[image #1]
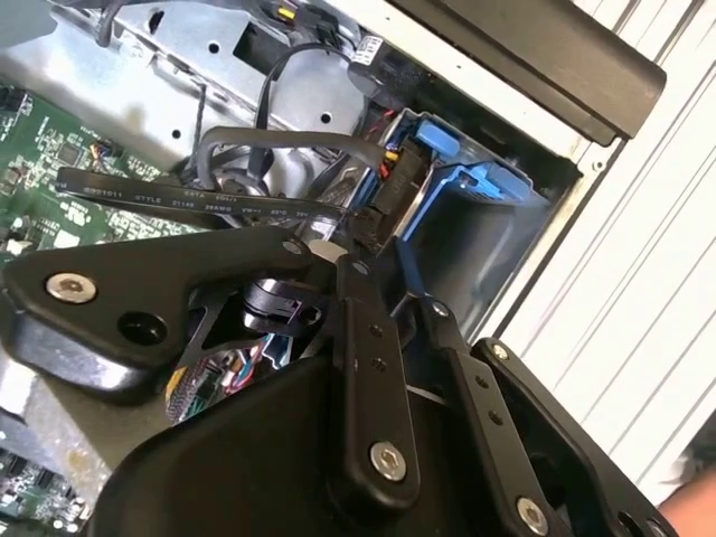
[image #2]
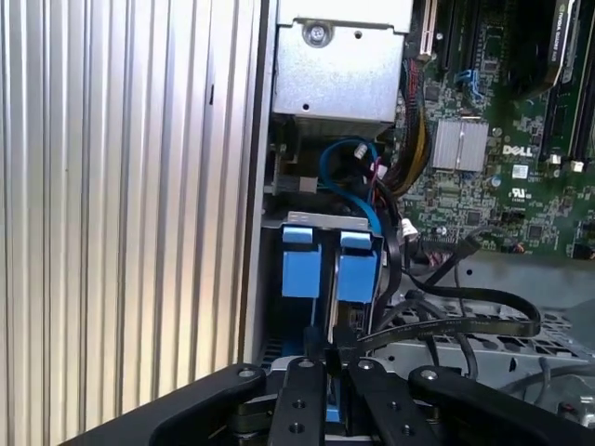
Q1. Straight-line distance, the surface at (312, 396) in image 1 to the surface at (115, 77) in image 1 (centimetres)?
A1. Somewhere around 30.0 centimeters.

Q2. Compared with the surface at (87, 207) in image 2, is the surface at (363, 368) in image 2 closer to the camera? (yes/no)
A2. Yes

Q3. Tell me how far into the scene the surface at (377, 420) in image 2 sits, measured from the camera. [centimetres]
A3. About 8.4 centimeters from the camera.

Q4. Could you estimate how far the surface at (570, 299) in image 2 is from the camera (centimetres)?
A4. The surface at (570, 299) in image 2 sits about 35.2 centimeters away.

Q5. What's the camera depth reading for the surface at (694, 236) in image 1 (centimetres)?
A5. I'd estimate 33.9 centimeters.

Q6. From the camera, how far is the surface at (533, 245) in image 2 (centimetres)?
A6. The depth is 33.5 centimeters.

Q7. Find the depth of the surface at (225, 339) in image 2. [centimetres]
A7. Maybe 37.5 centimeters.

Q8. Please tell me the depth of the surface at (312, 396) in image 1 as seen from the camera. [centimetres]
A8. Roughly 7.9 centimeters.

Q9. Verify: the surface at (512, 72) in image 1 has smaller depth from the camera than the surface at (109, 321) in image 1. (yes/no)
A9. No

